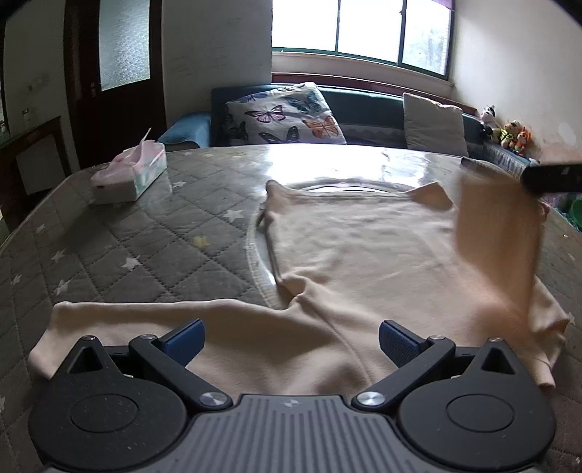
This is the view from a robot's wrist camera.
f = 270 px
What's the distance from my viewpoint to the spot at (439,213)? Roughly 34.7 cm.
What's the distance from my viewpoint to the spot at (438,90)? Roughly 225.6 cm.
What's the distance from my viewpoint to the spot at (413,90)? Roughly 209.6 cm.
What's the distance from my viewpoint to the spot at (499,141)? Roughly 172.1 cm.
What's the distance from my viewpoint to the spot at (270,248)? Roughly 26.7 cm.
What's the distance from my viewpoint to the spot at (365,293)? Roughly 22.5 cm.
